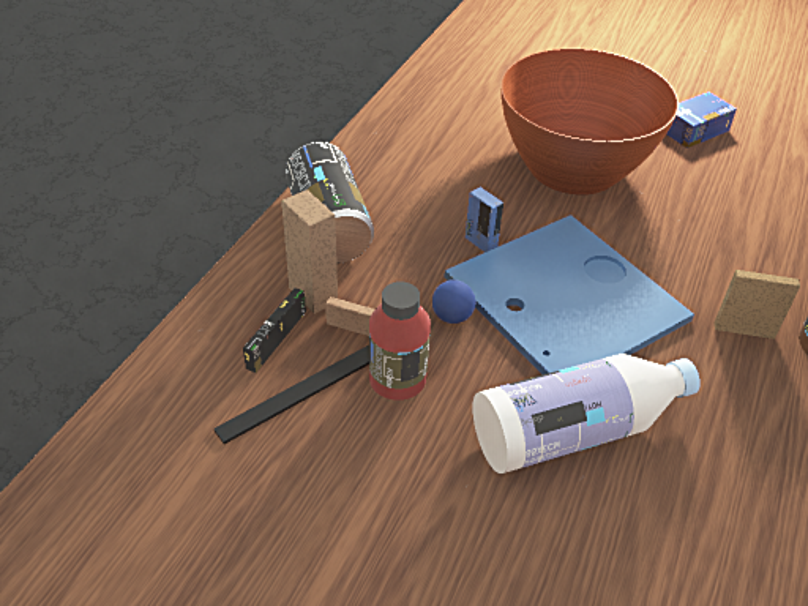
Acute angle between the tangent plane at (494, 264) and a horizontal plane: 0°
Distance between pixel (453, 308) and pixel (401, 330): 103 mm
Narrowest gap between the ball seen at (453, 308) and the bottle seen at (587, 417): 102 mm
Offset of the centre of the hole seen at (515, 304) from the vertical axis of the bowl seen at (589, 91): 249 mm
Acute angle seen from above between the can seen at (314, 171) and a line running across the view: 74°
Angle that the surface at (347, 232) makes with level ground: 90°
